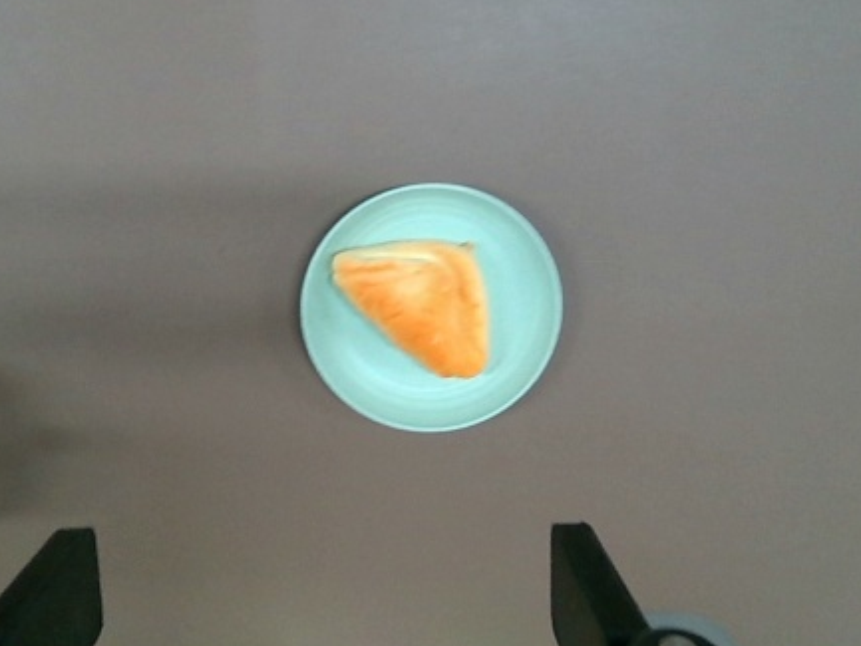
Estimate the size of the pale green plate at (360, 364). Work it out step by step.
True size ≈ 20.2 cm
Opposite edges: (301, 308), (561, 308)
Size in the image = 561 - 301 = 260 px
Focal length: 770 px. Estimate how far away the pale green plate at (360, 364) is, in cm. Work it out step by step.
Depth = focal length · true size / size in the image = 770 · 20.2 / 260 = 59.8 cm
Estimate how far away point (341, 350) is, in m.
0.609
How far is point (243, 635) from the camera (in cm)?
68.2
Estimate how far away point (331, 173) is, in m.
0.590
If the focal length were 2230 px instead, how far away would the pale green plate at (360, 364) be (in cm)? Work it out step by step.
Depth = focal length · true size / size in the image = 2230 · 20.2 / 260 = 173.3 cm
